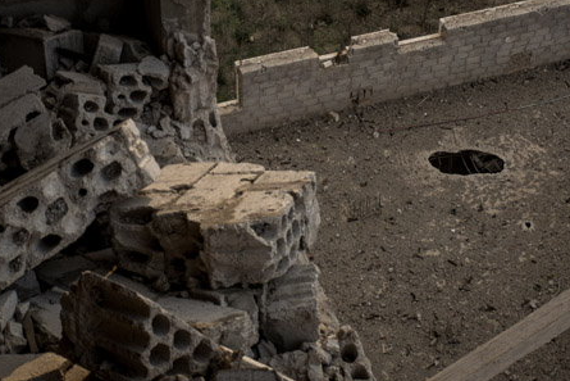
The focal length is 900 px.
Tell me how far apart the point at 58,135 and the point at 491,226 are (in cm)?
558

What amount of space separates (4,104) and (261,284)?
2223 mm

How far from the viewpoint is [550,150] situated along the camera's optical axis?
10.9 metres

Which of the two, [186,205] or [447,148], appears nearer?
[186,205]

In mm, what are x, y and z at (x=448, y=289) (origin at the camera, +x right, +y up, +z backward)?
(1626, -978, -9190)

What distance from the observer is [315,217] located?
4.84 meters

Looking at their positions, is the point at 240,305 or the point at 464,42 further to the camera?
the point at 464,42

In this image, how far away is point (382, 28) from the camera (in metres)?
12.7

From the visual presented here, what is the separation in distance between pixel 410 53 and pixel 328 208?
2.45 m

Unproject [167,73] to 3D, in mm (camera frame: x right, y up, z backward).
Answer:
(-817, 808, -6176)

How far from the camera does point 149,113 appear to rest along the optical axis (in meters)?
6.27

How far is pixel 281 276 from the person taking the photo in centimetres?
464

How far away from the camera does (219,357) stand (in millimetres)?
3951

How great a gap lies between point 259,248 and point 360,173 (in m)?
6.33

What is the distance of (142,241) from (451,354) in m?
4.82

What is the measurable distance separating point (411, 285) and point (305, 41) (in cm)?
444

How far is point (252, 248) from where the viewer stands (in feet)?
13.9

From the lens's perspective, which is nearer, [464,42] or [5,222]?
[5,222]

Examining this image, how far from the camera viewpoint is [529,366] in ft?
28.5

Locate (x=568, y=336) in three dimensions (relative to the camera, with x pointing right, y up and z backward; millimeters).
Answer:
(2721, -1402, -9000)

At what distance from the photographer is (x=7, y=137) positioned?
17.9ft
